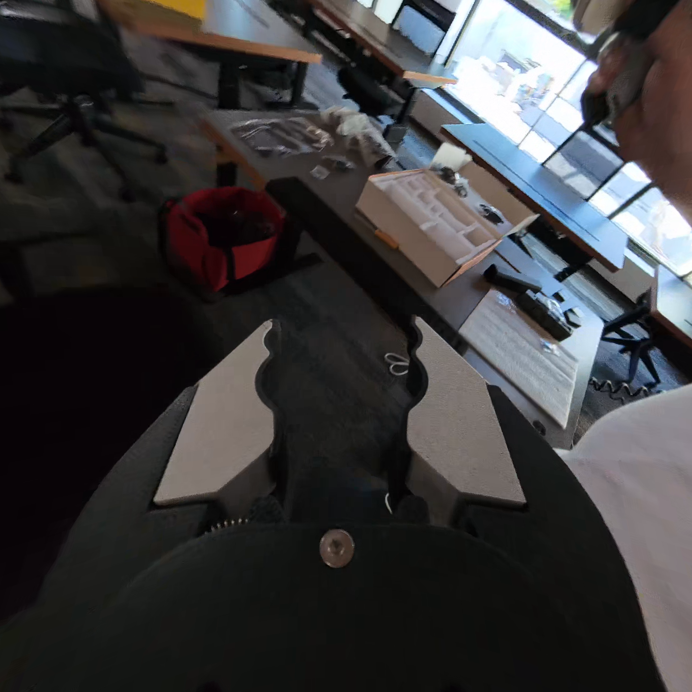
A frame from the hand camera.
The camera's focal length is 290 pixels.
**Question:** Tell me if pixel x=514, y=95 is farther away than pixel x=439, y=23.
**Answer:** yes

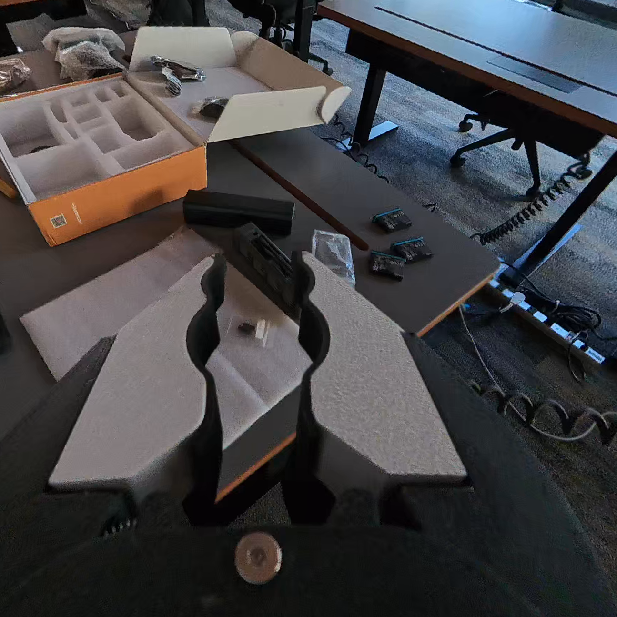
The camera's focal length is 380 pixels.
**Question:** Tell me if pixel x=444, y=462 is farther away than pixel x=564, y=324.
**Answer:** no

